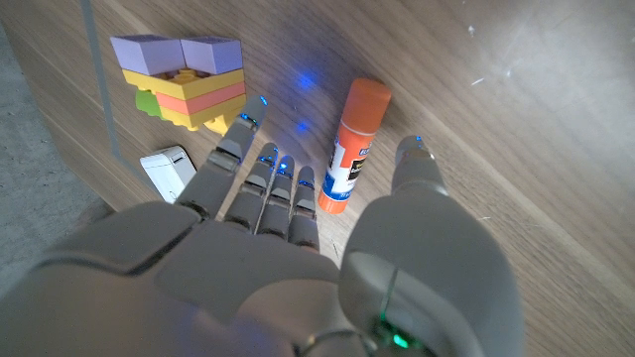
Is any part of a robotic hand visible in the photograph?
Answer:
Yes, it is.
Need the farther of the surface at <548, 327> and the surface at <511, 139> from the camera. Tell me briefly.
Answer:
The surface at <548, 327> is deeper.
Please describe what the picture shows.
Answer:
A grey robotic hand reaches over a wood-grain surface on which there are an orange-capped glue stick, a stack of colourful toy bricks and a small white object.
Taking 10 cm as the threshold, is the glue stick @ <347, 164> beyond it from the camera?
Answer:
Yes
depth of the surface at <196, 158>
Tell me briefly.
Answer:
About 29.2 cm.
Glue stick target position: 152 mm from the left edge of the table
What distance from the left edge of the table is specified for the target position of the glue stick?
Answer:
The specified distance is 152 mm.
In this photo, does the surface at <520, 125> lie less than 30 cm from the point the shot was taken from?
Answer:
Yes
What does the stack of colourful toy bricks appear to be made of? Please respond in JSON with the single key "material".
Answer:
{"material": "plastic"}
